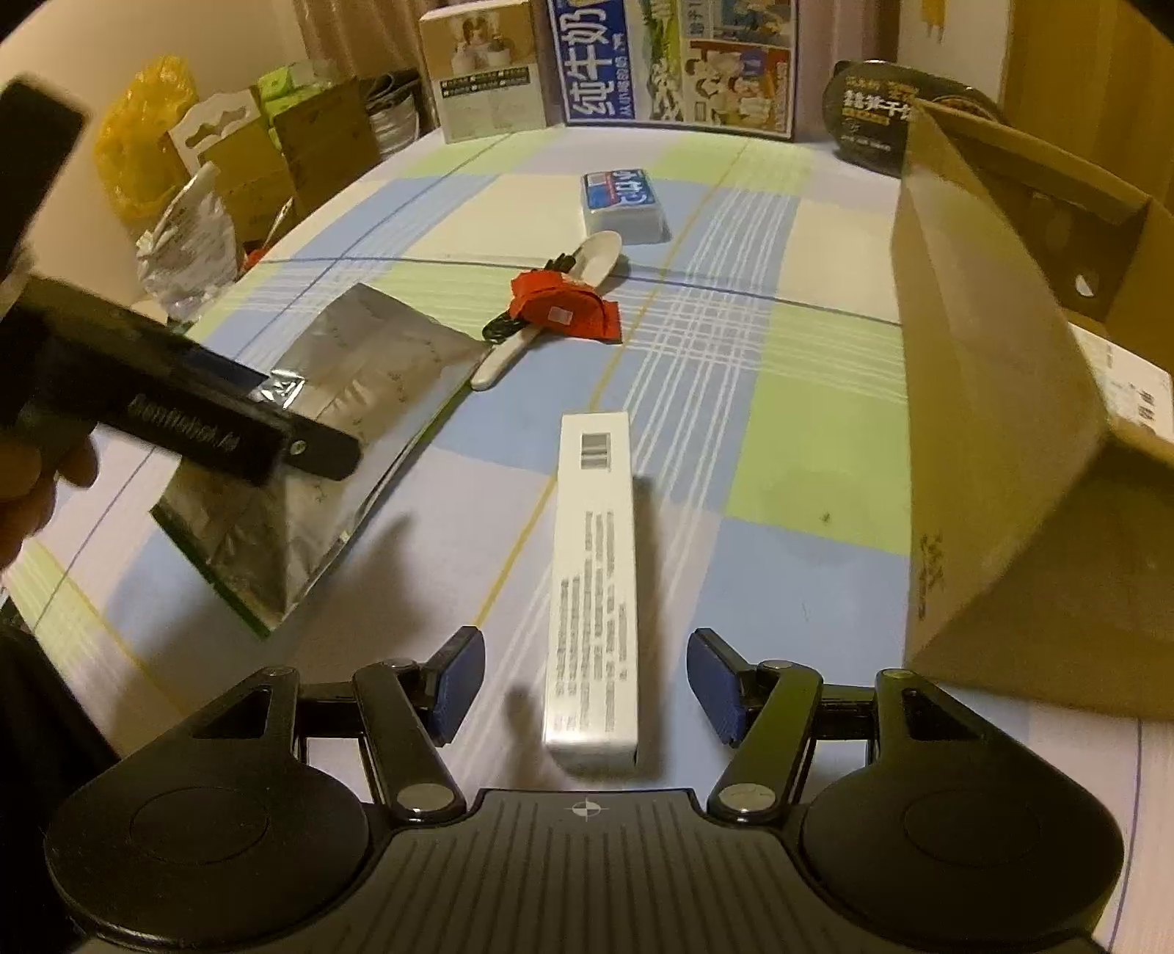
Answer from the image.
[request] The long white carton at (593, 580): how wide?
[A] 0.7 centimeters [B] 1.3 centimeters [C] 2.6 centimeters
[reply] C
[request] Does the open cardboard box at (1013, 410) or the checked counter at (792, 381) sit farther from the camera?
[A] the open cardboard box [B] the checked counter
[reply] B
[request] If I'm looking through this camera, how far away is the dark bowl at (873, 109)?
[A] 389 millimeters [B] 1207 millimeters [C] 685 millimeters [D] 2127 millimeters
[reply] A
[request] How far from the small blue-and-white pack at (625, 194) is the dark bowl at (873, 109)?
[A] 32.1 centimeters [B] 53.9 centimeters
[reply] A
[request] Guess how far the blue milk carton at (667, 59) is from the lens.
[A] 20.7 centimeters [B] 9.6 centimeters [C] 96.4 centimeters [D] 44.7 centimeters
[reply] D
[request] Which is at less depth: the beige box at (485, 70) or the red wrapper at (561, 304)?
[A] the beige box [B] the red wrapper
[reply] B
